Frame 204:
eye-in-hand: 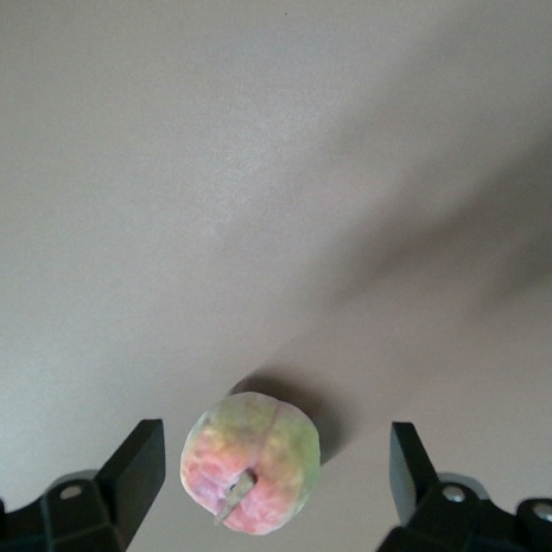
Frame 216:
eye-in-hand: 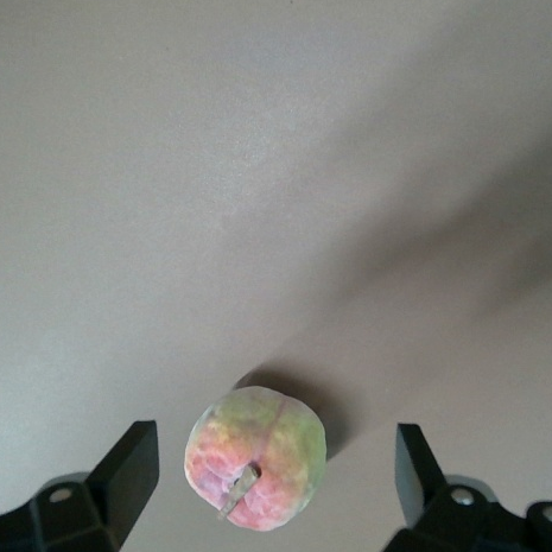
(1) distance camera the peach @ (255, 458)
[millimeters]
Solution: Roughly 219 mm from the viewpoint.
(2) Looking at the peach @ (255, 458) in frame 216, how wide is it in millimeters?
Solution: Probably around 70 mm.
